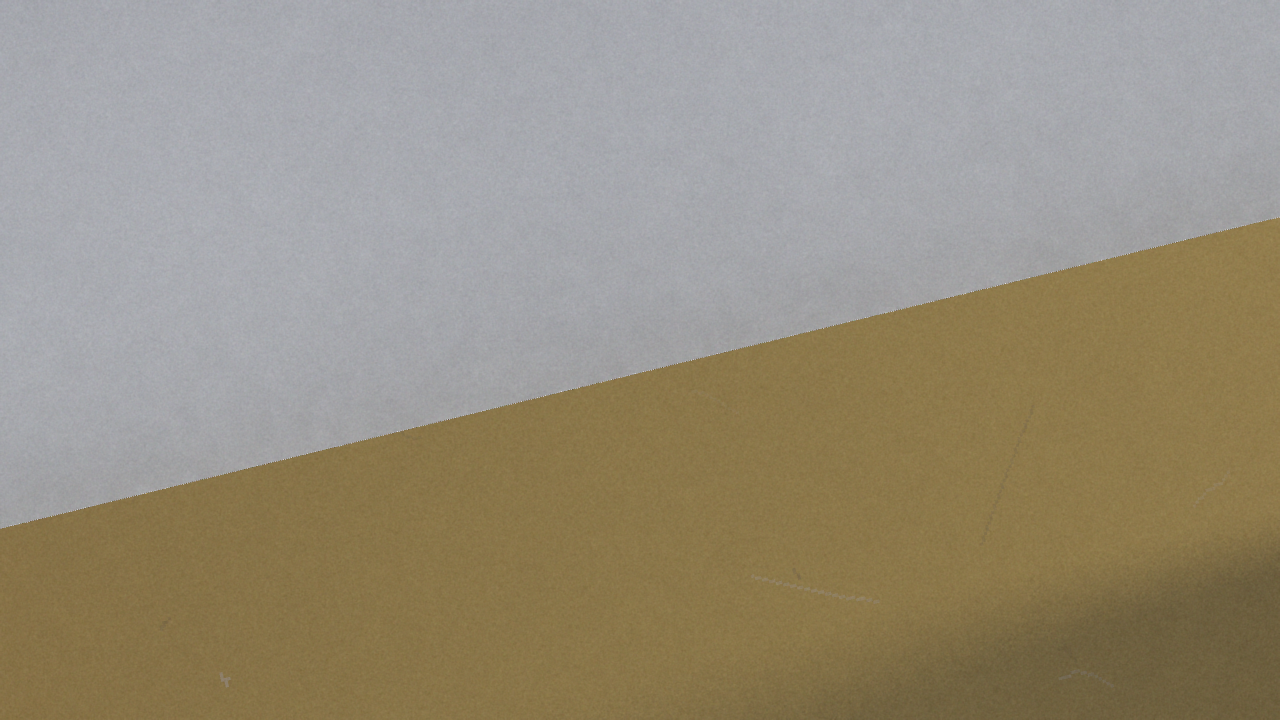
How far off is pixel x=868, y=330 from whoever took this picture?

1070 mm

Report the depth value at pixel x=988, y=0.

472 mm

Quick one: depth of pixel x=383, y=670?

1052 mm

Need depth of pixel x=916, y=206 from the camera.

486 mm

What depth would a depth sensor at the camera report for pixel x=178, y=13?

498 mm

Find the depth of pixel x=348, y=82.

490 mm

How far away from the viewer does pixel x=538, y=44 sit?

484 mm

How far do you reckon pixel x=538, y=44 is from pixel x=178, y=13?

41 mm

